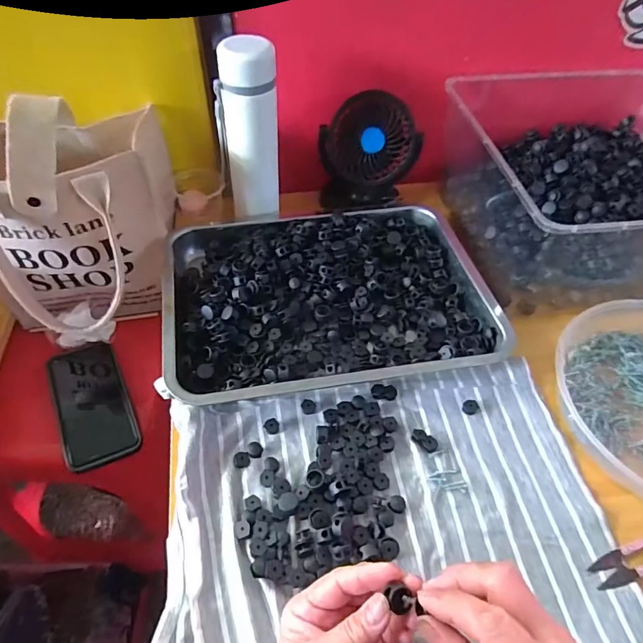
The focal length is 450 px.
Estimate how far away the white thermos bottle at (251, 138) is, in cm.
51.4
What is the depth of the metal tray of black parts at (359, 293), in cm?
49.3
